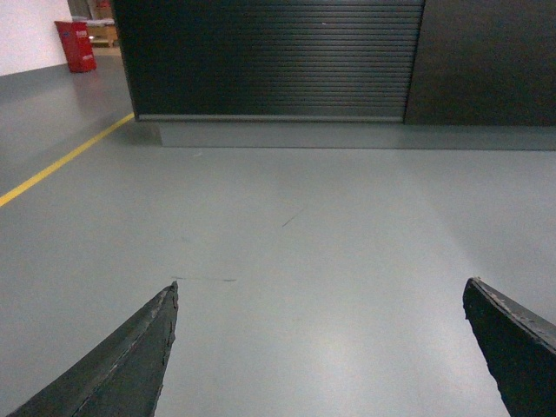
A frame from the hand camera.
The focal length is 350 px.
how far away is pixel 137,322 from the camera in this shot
84 millimeters
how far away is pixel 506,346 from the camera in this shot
80 millimeters
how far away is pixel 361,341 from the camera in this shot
815 millimeters
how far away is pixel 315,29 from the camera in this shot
1523 millimeters
